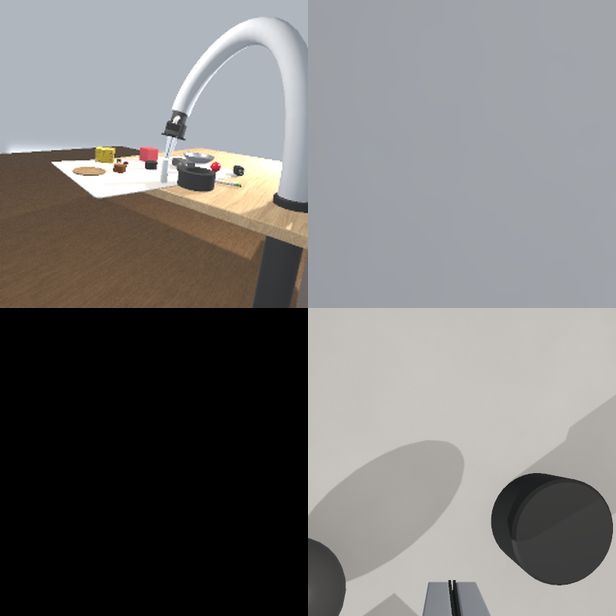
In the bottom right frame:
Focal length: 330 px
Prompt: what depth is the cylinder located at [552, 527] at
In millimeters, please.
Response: Roughly 141 mm from the viewpoint.

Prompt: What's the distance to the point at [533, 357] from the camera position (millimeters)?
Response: About 164 mm from the camera.

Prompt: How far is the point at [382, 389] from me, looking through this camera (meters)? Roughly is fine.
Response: About 0.15 m.

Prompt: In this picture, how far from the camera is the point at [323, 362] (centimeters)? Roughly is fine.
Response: Its depth is about 14 cm.

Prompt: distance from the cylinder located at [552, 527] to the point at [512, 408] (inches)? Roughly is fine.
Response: Roughly 2 in in a straight line.

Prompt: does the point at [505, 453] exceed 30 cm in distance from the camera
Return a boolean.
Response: false

